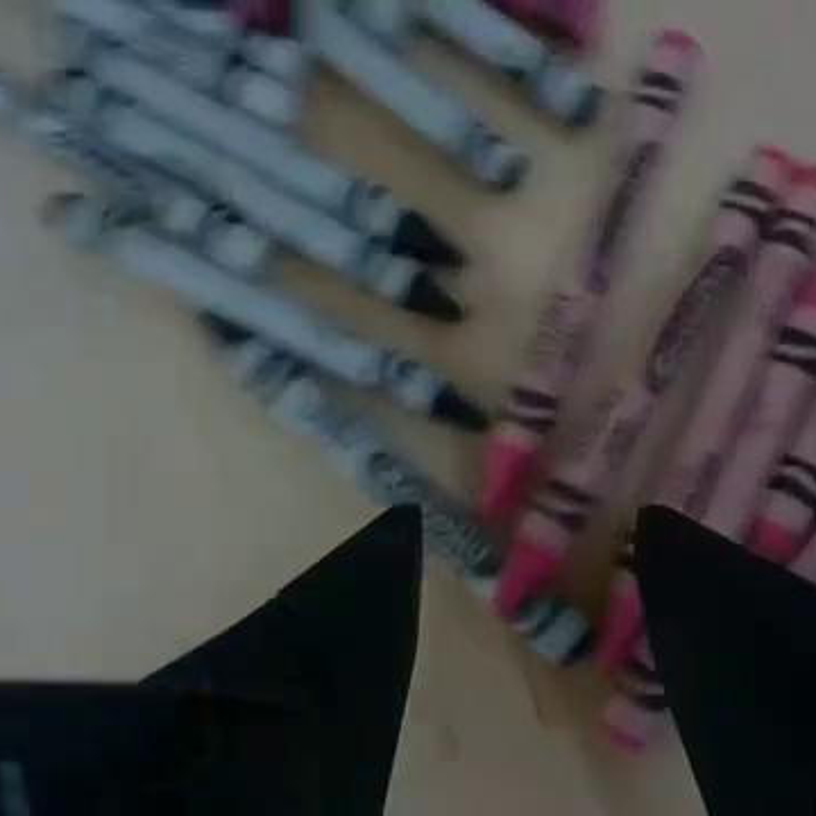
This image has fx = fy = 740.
Work out how much the end effector should move sideways and vertically to point at the silvery-grey crayon near 109,227. 7.8 cm left, then 4.1 cm up
Would the jaws have to travel up or down in the wrist-cam image to be aimed directly at the pink crayon near 563,332? Up
Relative to the gripper, is the grey crayon near 427,109 on the left? Yes
how much up/down does the arm need to go, in the end effector's frame, to face the grey crayon near 427,109 straight on 6.2 cm up
If we only count the gripper's forward direction, how far is the pink crayon near 563,332 from the fingertips? Approximately 3.0 cm
How far should you strafe to line up with the pink crayon near 563,332? 0.6 cm right
